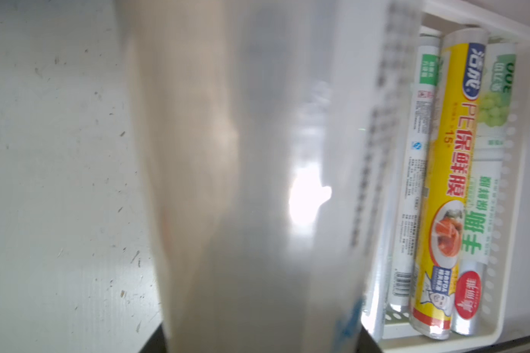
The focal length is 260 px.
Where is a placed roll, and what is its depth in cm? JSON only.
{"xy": [464, 44], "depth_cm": 26.5}
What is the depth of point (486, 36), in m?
0.266
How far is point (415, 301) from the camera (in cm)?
28.8
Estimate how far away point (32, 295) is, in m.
0.238
